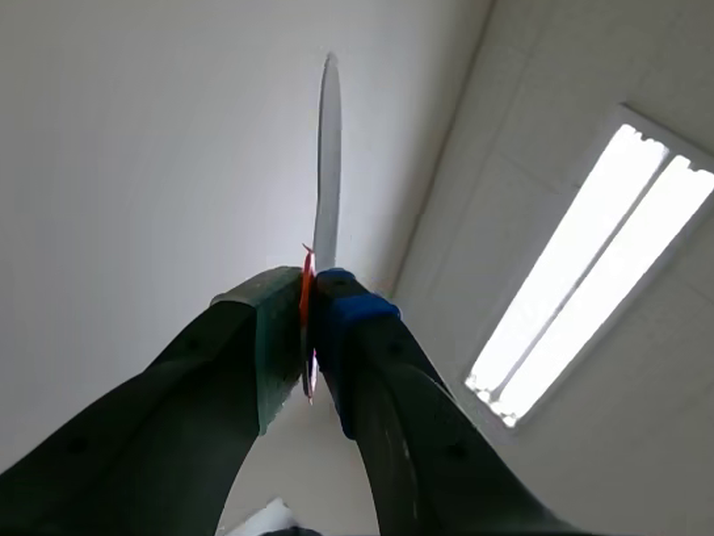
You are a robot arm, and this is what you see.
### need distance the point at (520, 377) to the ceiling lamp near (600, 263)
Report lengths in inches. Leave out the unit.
22

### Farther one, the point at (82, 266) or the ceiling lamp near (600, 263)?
ceiling lamp near (600, 263)

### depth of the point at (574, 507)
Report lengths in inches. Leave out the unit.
69

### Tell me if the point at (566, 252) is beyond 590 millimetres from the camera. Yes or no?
Yes

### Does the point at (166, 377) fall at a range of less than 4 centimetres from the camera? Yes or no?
No

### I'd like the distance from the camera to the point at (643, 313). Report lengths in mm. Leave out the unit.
1314

